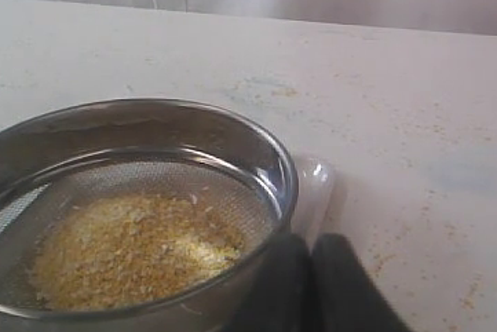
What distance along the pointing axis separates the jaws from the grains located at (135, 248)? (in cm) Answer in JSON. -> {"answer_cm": 23.3}
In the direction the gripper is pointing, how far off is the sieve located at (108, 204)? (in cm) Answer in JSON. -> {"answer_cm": 28.8}
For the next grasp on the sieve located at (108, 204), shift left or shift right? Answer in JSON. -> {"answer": "left"}
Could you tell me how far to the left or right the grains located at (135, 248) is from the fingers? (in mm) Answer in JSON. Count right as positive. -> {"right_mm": -90}
